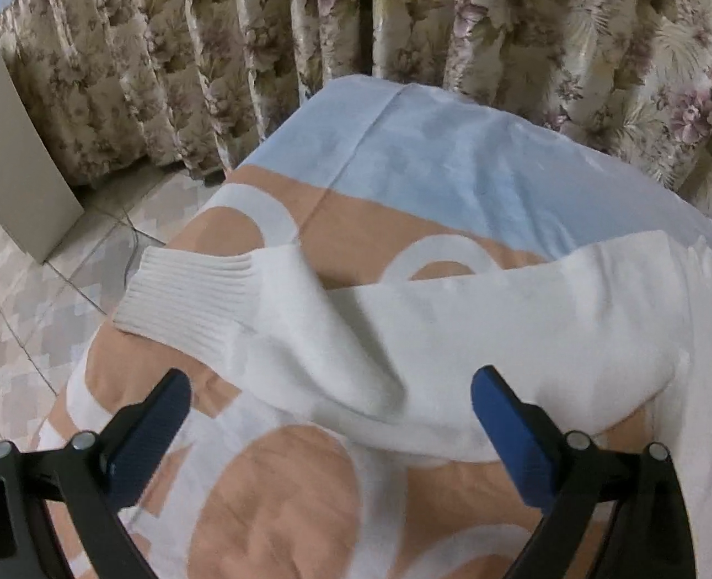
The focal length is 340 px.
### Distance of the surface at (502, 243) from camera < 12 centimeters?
no

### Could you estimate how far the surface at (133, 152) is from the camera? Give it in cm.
108.4 centimeters

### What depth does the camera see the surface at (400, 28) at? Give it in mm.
459 millimeters

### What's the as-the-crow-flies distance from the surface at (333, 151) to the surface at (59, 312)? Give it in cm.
112.2 centimeters

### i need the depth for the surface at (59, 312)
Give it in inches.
31.9 inches

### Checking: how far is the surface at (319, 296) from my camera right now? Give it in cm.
18.3 centimeters

